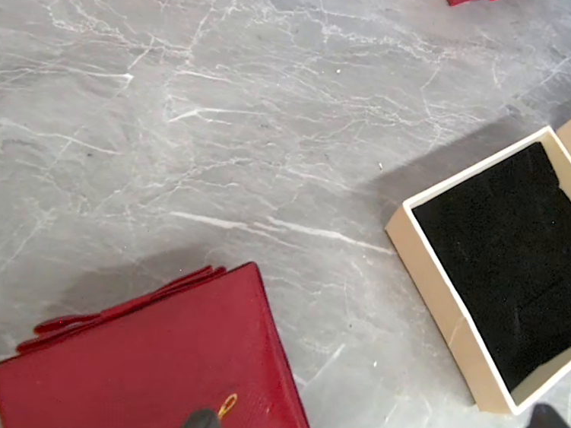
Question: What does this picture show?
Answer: A red leather-like item with a small gold emblem and an open cream box with a black interior rest on a grey marbled surface.

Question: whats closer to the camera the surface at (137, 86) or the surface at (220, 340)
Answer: The surface at (220, 340).

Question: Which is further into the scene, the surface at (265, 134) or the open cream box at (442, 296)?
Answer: The surface at (265, 134).

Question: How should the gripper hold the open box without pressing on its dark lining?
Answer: Gently, by its outer side walls.

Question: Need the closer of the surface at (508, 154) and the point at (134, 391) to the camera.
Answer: The point at (134, 391).

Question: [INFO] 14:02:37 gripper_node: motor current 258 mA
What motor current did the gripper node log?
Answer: The gripper node logged a motor current of 258 mA.

